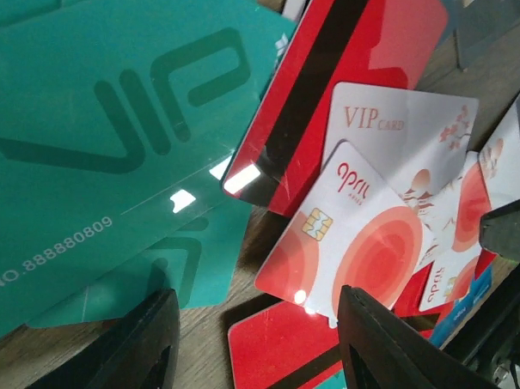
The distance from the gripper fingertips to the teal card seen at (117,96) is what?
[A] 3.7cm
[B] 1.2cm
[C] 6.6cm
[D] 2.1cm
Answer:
[C] 6.6cm
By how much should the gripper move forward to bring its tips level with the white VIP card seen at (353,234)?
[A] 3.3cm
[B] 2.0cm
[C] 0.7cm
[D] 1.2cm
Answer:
[A] 3.3cm
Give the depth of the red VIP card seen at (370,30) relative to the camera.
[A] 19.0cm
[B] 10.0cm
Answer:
[B] 10.0cm
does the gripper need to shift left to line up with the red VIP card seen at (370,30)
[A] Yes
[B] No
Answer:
[B] No
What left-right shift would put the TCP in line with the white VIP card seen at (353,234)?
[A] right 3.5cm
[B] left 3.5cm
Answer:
[A] right 3.5cm
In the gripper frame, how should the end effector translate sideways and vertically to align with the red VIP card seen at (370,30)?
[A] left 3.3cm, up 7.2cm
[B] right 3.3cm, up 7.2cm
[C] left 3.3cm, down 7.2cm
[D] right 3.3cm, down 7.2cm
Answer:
[B] right 3.3cm, up 7.2cm
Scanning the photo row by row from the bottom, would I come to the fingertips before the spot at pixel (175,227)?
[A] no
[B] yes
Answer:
[B] yes
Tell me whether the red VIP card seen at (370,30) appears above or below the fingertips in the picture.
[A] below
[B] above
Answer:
[B] above
